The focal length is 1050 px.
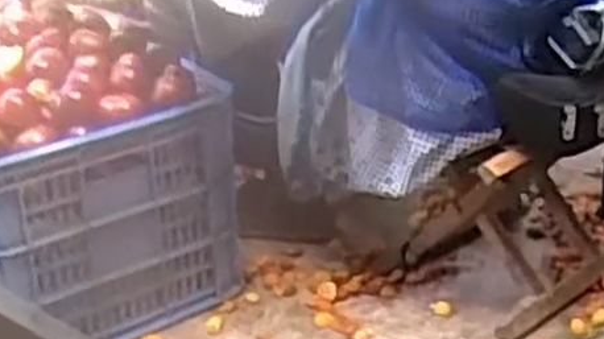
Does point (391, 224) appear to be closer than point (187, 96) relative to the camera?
No

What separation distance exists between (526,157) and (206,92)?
1.387ft

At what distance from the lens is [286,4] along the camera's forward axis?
123.6cm

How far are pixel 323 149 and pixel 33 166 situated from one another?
40.6cm

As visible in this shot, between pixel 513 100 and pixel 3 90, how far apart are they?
62.1 cm

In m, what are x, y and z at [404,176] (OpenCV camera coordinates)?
(0.131, 0.009, 1.349)

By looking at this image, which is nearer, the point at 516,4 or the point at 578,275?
the point at 516,4

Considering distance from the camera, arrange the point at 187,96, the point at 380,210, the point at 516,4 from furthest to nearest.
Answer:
the point at 380,210 → the point at 187,96 → the point at 516,4

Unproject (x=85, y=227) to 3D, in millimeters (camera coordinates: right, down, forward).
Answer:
(-275, 74, 1333)

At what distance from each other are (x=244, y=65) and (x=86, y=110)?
0.213m

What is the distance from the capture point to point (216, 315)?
1.446 m

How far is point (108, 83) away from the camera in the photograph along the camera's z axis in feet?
4.401

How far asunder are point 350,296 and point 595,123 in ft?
1.437

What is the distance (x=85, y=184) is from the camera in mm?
1310

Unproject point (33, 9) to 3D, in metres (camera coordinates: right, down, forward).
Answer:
(-0.360, -0.214, 1.416)

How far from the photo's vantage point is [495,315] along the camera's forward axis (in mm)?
1434

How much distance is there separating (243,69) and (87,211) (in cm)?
27.2

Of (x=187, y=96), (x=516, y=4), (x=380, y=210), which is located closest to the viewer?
(x=516, y=4)

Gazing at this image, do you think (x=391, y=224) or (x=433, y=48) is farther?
(x=391, y=224)

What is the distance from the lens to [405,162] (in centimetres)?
134.0

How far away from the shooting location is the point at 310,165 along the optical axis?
1494 mm

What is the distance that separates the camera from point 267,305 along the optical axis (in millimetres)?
1483

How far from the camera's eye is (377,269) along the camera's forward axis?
5.012 ft
